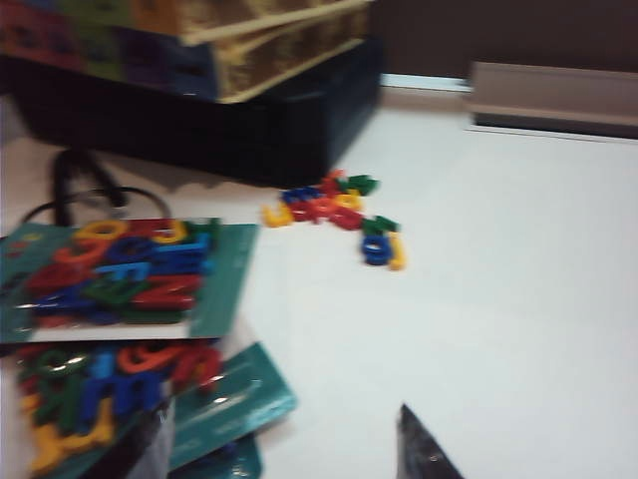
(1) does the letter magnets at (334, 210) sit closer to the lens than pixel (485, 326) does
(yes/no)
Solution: no
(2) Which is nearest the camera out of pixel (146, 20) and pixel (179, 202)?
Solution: pixel (146, 20)
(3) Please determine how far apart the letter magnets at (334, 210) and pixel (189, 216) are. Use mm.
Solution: 124 millimeters
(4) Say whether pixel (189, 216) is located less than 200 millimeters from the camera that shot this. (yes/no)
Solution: no
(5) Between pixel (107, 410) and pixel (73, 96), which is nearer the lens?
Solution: pixel (107, 410)
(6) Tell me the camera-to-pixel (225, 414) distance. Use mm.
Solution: 217 millimeters
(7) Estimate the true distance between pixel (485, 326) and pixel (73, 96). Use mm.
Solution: 436 millimeters
